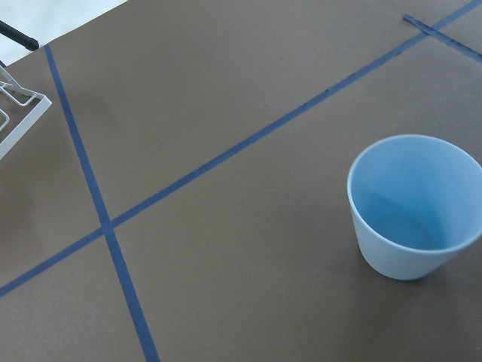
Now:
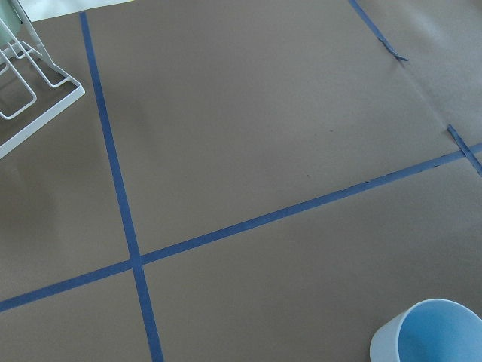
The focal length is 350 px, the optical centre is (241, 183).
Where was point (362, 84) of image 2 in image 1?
[307, 11]
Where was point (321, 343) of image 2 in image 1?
[305, 252]
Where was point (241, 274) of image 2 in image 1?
[210, 209]
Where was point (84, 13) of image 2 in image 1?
[48, 45]
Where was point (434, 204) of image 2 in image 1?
[405, 87]
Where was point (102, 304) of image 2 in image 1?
[79, 272]
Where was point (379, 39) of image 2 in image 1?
out of view
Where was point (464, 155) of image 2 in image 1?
[427, 35]
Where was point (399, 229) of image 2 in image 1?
[371, 121]
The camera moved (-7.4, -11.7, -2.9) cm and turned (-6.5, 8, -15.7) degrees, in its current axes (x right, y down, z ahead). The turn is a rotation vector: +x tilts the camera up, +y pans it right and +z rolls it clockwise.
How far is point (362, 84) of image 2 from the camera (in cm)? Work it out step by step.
In image 1: (307, 11)
Lens distortion: small
Without the rotation = (307, 11) rotated by (6.5, -8, 15.7) degrees = (311, -16)
Shift in y = -16 - 84 = -100 px
Pixels from centre = -16 - 183 = -199 px
Depth = (focal length * move down - pixels from centre * move ahead) / shift = (350 * (-11.7) - (-199) * (-2.9)) / (-100) = (-4095 - 577.1) / (-100) = -4672.1 / (-100) = 46.7 cm
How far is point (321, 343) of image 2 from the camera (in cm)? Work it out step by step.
In image 1: (305, 252)
Lens distortion: small
Without the rotation = (305, 252) rotated by (6.5, -8, 15.7) degrees = (240, 219)
Shift in y = 219 - 343 = -124 px
Pixels from centre = 219 - 183 = 36 px
Depth = (focal length * move down - pixels from centre * move ahead) / shift = (350 * (-11.7) - 36 * (-2.9)) / (-124) = (-4095 - (-104.4)) / (-124) = -3990.6 / (-124) = 32.2 cm
